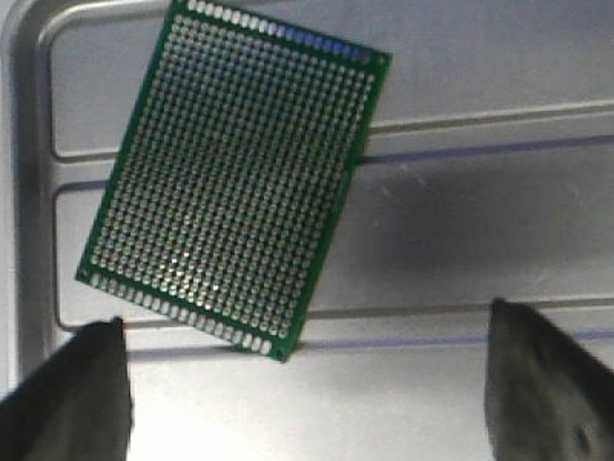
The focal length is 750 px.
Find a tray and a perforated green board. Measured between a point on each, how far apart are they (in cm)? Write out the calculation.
Tray: at (574, 13), depth: about 17.3 cm
Perforated green board: at (234, 188), depth: about 18.7 cm
Difference in the image plane: about 8.9 cm
Depth difference = 18.7 - 17.3 = 1.4 cm
Straight-line distance = sqrt(difference in the image plane^2 + depth difference^2) = sqrt(8.9^2 + 1.4^2) = 9.0 cm
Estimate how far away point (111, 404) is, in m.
0.105
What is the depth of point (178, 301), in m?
0.187
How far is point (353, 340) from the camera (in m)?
0.178
